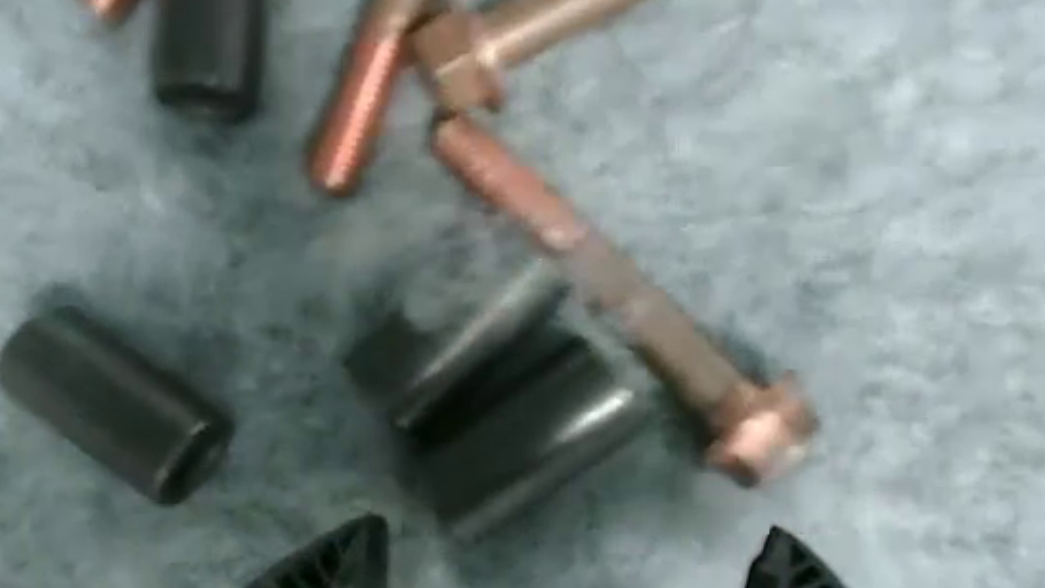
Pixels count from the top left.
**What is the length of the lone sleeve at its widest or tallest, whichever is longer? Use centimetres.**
Approximately 3.7 centimetres.

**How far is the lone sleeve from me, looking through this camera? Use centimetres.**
Approximately 13.4 centimetres.

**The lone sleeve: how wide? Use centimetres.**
Approximately 1.8 centimetres.

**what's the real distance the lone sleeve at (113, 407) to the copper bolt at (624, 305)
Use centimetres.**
Approximately 8.2 centimetres.

